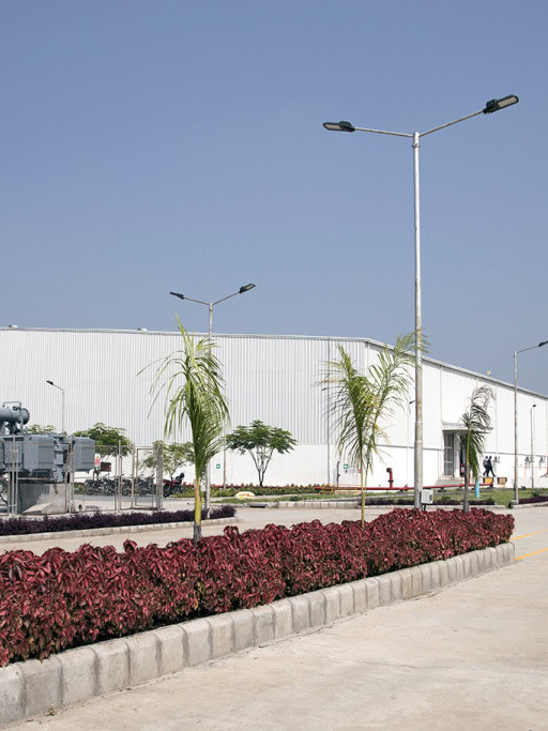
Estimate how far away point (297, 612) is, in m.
9.500
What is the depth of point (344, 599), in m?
10.461
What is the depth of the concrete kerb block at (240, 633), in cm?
857.8
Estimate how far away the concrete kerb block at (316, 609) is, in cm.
981.2
